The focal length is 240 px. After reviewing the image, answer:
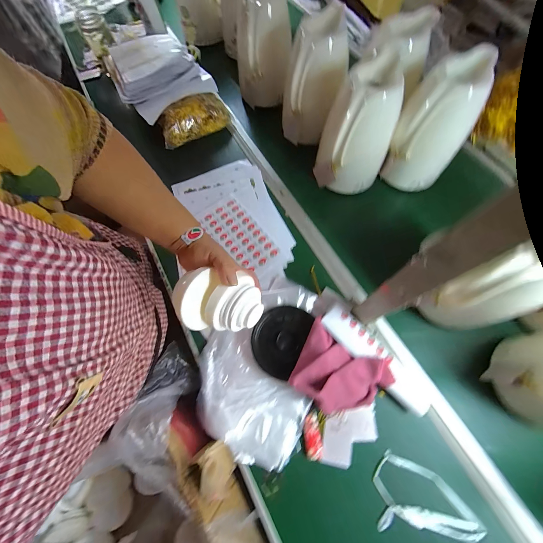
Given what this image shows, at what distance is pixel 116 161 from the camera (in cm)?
30.4

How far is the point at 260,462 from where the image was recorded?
41.6cm

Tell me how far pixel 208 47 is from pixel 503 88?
936mm

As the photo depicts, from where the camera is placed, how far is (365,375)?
44.0 centimetres

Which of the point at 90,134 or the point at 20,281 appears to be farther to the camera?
the point at 90,134

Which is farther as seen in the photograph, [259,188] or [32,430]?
[259,188]

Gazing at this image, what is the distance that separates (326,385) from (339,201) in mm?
494

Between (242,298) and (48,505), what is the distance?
0.875 ft

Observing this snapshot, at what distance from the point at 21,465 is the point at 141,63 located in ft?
2.821

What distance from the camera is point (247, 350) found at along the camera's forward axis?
1.581 ft

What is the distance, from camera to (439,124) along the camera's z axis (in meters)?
0.482

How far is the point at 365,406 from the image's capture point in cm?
44.2

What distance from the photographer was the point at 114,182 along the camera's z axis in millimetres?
302

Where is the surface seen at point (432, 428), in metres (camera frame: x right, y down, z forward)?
(0.288, 0.282, 0.436)

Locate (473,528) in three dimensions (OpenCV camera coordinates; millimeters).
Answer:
(320, 407, 386)

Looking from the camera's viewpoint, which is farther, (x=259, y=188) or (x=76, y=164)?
(x=259, y=188)

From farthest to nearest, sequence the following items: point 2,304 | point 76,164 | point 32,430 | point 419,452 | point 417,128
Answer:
point 417,128, point 419,452, point 76,164, point 32,430, point 2,304

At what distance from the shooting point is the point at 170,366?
1.567 ft

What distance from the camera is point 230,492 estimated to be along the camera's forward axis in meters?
0.412

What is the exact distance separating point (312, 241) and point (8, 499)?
1.837 ft

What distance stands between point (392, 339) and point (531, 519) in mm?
328

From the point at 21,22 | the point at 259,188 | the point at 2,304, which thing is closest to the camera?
the point at 2,304

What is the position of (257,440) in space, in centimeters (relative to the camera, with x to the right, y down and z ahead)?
(-2.4, 29.1, 41.9)
